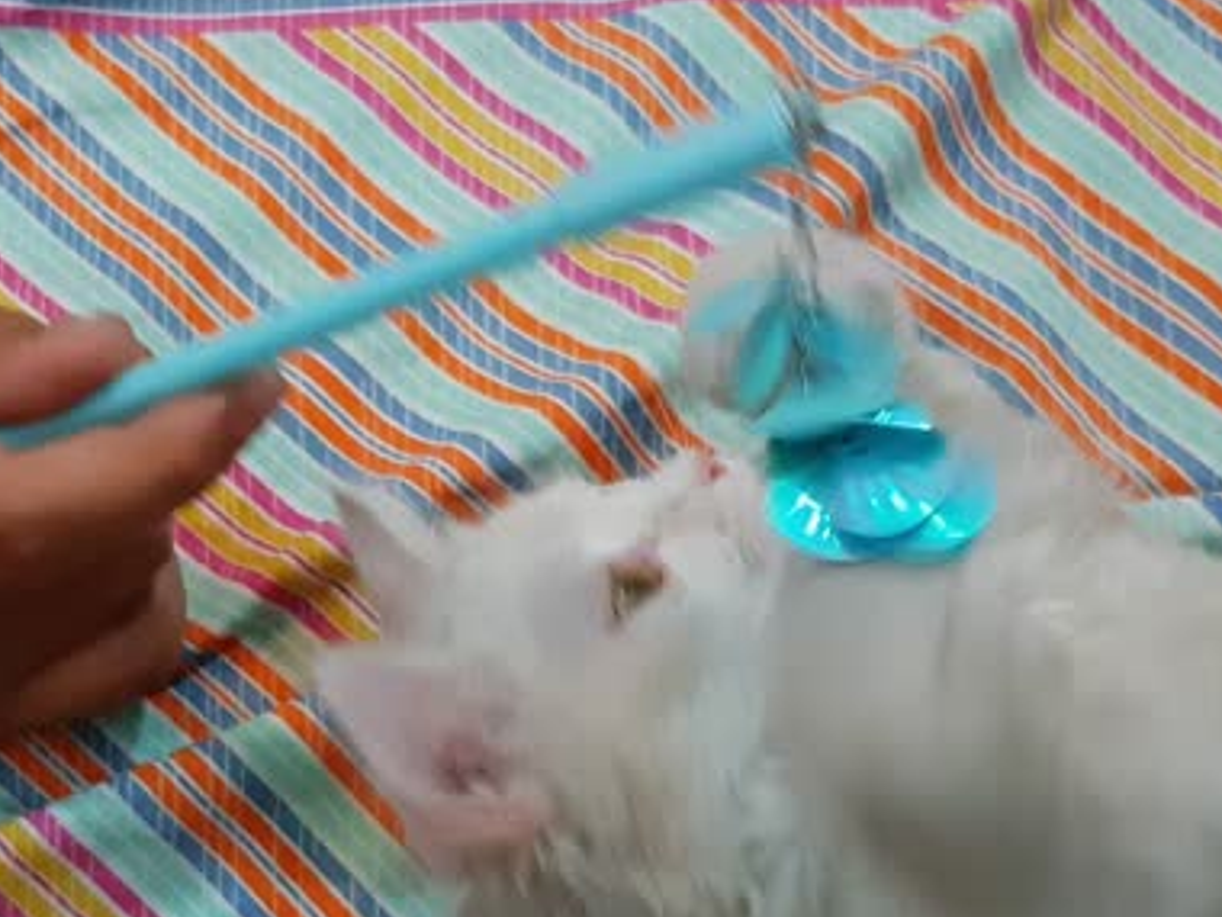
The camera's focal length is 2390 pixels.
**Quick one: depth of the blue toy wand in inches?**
Looks like 17.1 in.

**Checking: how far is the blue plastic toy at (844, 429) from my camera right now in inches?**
It's roughly 19.4 in from the lens.

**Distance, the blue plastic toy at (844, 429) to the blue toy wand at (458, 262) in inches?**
It comes to 4.0 in.

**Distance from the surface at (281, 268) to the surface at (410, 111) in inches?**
Around 2.4 in.

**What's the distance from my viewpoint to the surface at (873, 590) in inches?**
Depth: 18.9 in.

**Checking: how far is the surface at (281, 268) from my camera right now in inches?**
Roughly 26.5 in.

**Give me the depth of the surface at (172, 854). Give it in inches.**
Maybe 23.8 in.

